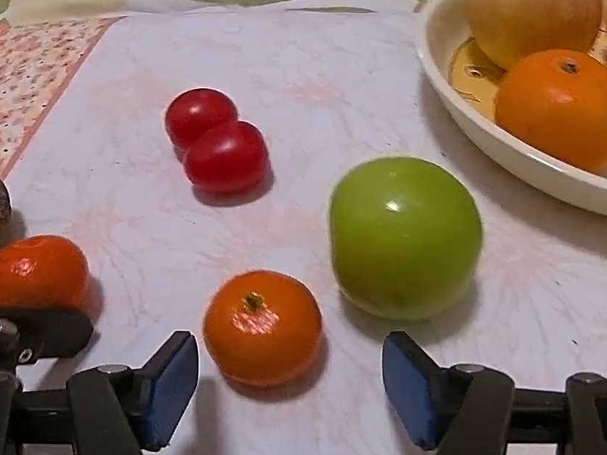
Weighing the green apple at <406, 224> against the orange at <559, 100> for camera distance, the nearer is the green apple.
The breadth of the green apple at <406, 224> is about 5 cm.
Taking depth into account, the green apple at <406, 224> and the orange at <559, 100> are 9 cm apart.
